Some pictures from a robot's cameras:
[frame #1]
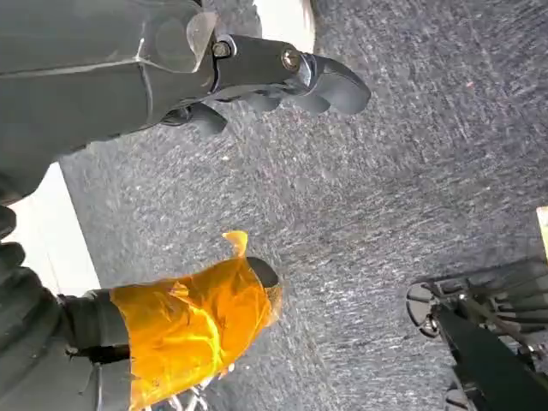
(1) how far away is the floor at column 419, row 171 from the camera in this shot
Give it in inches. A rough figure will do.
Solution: Estimated at 24 inches.
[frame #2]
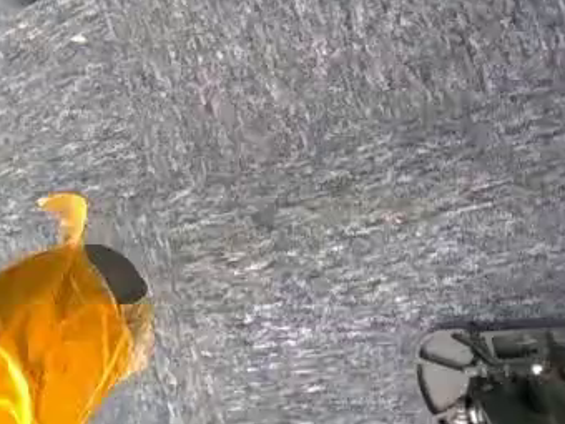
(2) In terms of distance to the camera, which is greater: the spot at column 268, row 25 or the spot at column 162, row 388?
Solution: the spot at column 162, row 388
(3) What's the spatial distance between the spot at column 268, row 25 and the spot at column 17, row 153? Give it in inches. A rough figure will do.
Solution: My estimate is 15 inches.
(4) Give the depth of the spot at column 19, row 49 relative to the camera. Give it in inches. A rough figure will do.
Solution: Looks like 33 inches.
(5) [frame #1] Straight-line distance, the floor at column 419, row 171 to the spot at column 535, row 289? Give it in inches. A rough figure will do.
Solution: ~9 inches
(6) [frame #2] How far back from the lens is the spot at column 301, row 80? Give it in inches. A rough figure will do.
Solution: Its depth is about 26 inches.
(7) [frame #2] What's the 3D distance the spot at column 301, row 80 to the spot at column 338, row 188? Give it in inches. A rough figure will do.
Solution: Roughly 4 inches in a straight line.
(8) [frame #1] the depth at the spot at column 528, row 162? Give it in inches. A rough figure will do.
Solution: About 20 inches.
